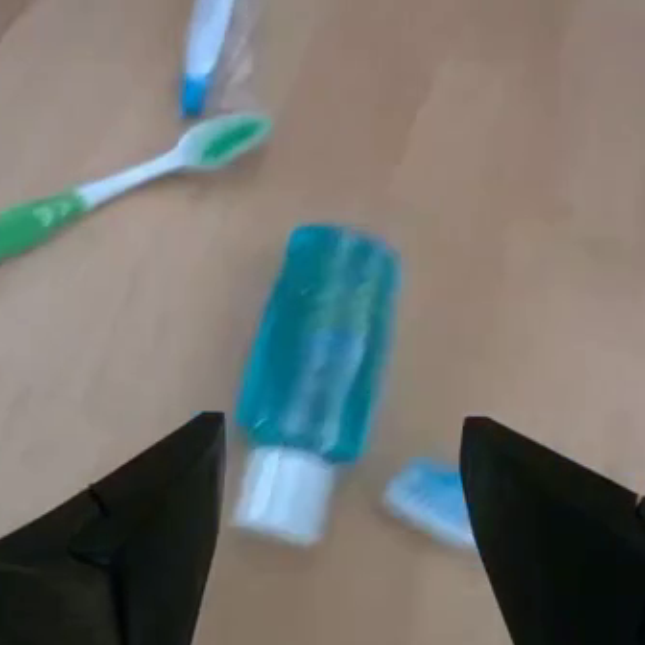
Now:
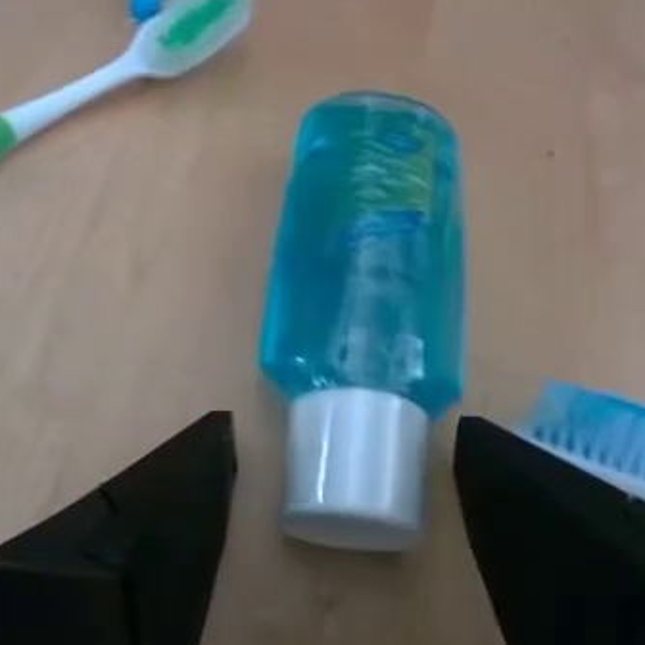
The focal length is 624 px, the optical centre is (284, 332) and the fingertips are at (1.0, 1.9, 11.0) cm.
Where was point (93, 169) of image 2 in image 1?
[139, 236]
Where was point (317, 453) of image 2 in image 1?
[265, 488]
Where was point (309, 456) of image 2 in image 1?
[260, 488]
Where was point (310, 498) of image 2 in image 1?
[257, 514]
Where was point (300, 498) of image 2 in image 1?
[251, 513]
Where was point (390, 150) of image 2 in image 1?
[349, 279]
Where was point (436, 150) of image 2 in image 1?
[381, 282]
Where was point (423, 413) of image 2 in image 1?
[334, 469]
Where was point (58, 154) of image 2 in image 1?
[115, 222]
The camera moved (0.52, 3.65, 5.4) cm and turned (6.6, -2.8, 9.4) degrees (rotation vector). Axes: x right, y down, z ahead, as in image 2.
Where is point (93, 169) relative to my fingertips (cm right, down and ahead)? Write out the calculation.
In image 1: (139, 236)
Lens distortion: small
Without the rotation = (139, 236) rotated by (-6.6, 2.8, -9.4) degrees = (164, 331)
Parallax in y = 331 - 169 = 162 px
Pixels from centre = 331 - 332 = -1 px
Depth = (focal length * move down - pixels from centre * move ahead) / parallax = (624 * 3.65 - (-1) * 5.4) / 162 = (2277.6 - (-5.4)) / 162 = 2283 / 162 = 14.1 cm
Right of the camera = (x - centre x) * depth / focal length = (93 - 284) * 14.1 / 624 = -4.3 cm
Down from the camera = (y - centre y) * depth / focal length = (169 - 332) * 14.1 / 624 = -3.7 cm
Offset = (right, down, depth) - fingertips = (-4.3, -3.7, 14.1) - (1.0, 1.9, 11.0) = (-5.3, -5.6, 3.1) cm
Between the fingers? no
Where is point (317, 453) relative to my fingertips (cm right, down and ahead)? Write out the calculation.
In image 1: (265, 488)
Lens distortion: small
Without the rotation = (265, 488) rotated by (-6.6, 2.8, -9.4) degrees = (328, 565)
Parallax in y = 565 - 453 = 112 px
Pixels from centre = 565 - 332 = 233 px
Depth = (focal length * move down - pixels from centre * move ahead) / parallax = (624 * 3.65 - 233 * 5.4) / 112 = (2277.6 - 1258.2) / 112 = 1019.4 / 112 = 9.1 cm
Right of the camera = (x - centre x) * depth / focal length = (317 - 284) * 9.1 / 624 = 0.5 cm
Down from the camera = (y - centre y) * depth / focal length = (453 - 332) * 9.1 / 624 = 1.8 cm
Offset = (right, down, depth) - fingertips = (0.5, 1.8, 9.1) - (1.0, 1.9, 11.0) = (-0.5, -0.1, -1.9) cm
Between the fingers? yes
